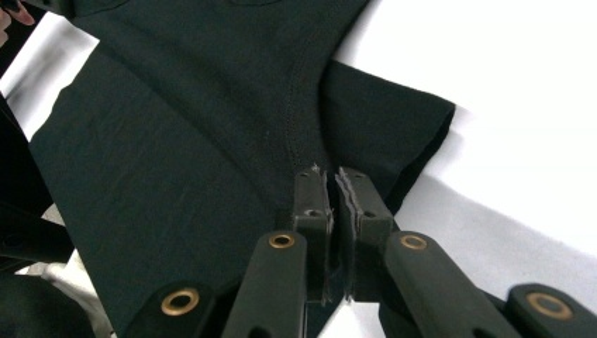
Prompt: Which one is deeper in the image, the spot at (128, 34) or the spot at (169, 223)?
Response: The spot at (128, 34)

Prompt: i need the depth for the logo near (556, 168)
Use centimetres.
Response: No logo visible

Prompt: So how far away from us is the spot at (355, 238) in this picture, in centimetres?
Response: 7.9cm

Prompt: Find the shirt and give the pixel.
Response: (211, 141)

